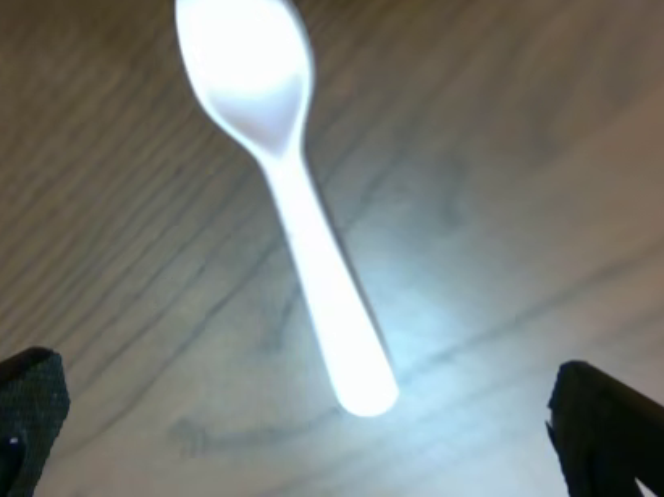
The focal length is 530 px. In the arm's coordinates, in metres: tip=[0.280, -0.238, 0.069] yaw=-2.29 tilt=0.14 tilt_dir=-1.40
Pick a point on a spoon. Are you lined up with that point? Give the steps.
Spoon: at (246, 47)
Where the gripper would land: (283, 239)
Offset right in the picture ~ -0.010 m
Offset up in the picture ~ 0.059 m
Picture right, in the arm's axes = (cos(yaw), sin(yaw)) = (cos(-2.29), sin(-2.29)) = (-0.659, -0.752)
Picture up, in the arm's axes = (-sin(yaw), cos(yaw)) = (0.752, -0.659)
Move = offset right * picture right + offset up * picture up = -0.010 * (-0.659, -0.752) + 0.059 * (0.752, -0.659) = (0.051, -0.031) m
Goal = tip + move = (0.280, -0.238) + (0.051, -0.031) = (0.331, -0.269) m
Length of the move = sqrt(0.051**2 + (-0.031)**2) = 0.060 m
Lined up (within 0.02 m)? 0.060 >= 0.02, so no
